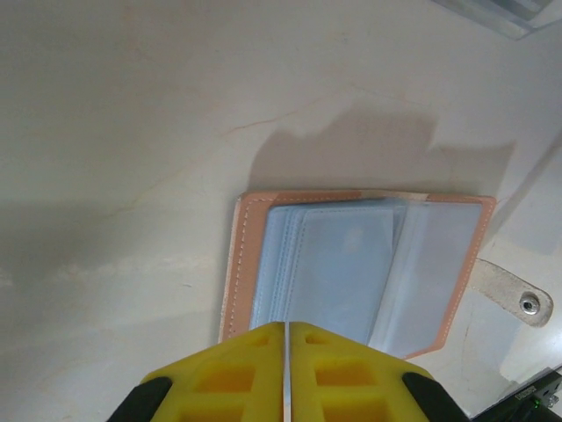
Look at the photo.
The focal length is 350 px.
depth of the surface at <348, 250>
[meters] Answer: 0.141
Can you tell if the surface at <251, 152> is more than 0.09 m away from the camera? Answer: yes
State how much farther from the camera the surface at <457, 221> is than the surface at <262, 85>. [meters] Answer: 0.076
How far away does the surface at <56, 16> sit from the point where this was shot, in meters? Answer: 0.080
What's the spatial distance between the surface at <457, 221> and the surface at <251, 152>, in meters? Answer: 0.130
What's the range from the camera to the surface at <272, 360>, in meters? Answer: 0.069
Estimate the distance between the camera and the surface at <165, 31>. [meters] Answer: 0.093
